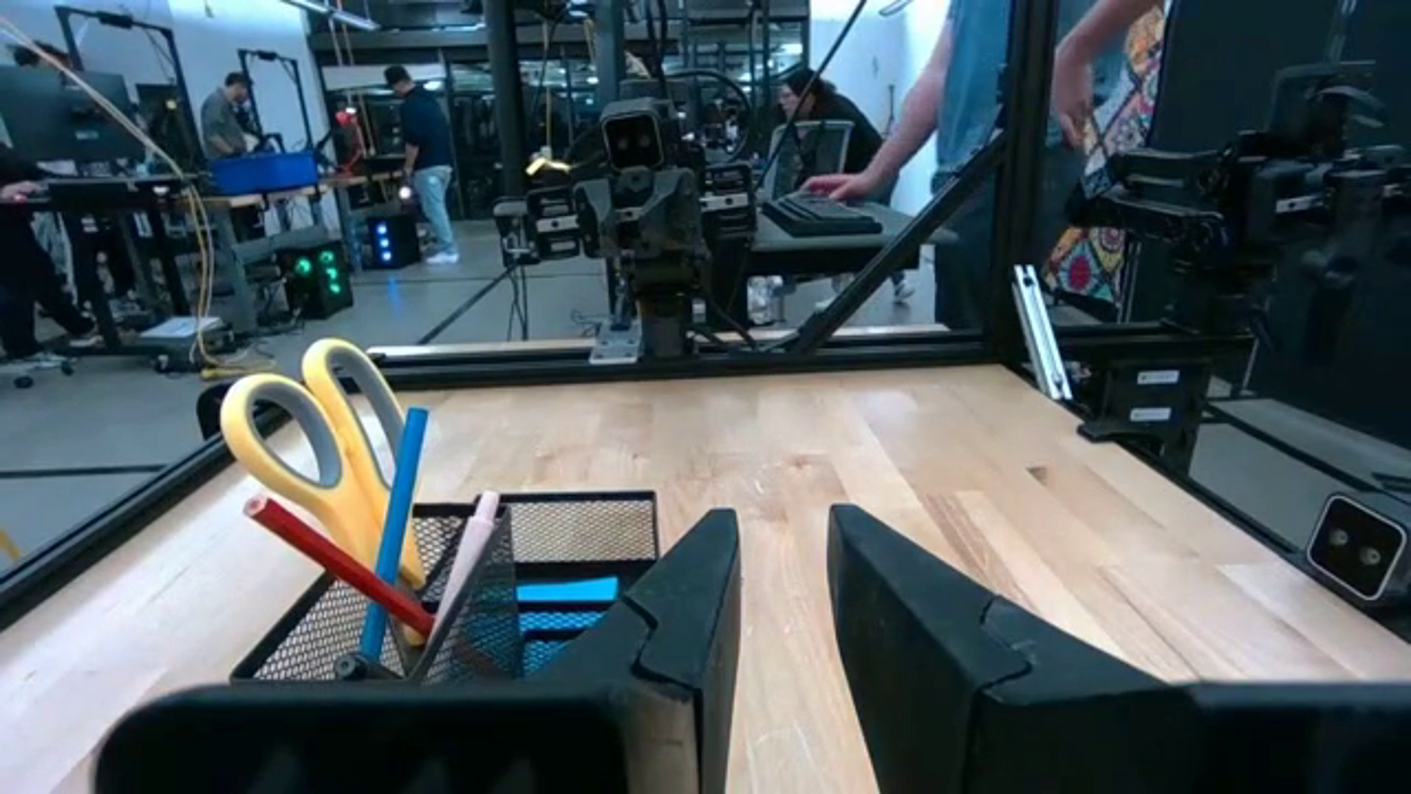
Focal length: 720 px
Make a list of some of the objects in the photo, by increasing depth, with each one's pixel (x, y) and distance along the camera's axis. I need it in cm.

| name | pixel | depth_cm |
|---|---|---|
| red pen | [265, 510] | 19.5 |
| blue pencil | [402, 490] | 25.6 |
| yellow scissors | [351, 495] | 25.8 |
| pink marker | [477, 532] | 26.6 |
| black mesh organizer | [536, 539] | 46.1 |
| black keyboard | [796, 215] | 131.5 |
| computer monitor | [45, 115] | 343.7 |
| blue plastic bin | [287, 170] | 422.2 |
| black computer tower | [316, 279] | 445.1 |
| black computer tower | [393, 239] | 475.5 |

